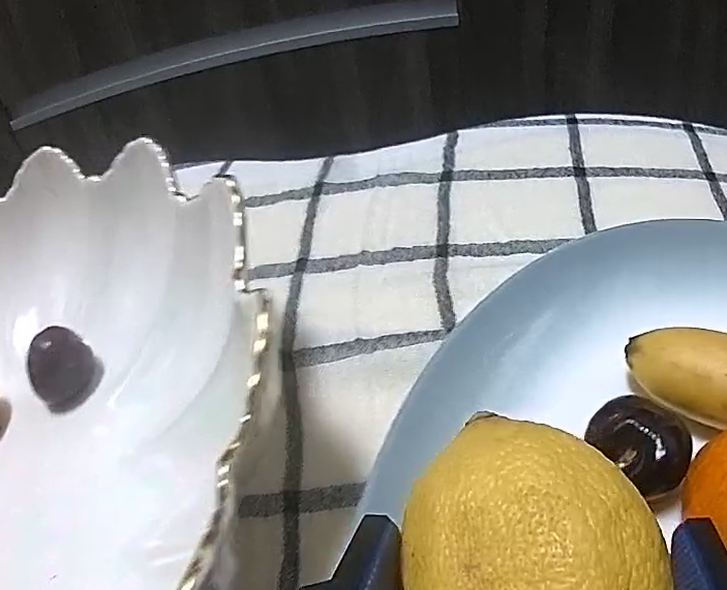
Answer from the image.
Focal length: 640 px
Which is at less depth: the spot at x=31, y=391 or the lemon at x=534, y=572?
lemon at x=534, y=572

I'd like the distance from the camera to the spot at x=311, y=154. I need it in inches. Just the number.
31.6

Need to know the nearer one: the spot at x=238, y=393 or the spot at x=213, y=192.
spot at x=238, y=393

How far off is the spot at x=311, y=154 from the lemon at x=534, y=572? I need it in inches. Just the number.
29.4

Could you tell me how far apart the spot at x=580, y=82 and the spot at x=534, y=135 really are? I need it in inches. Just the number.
18.9

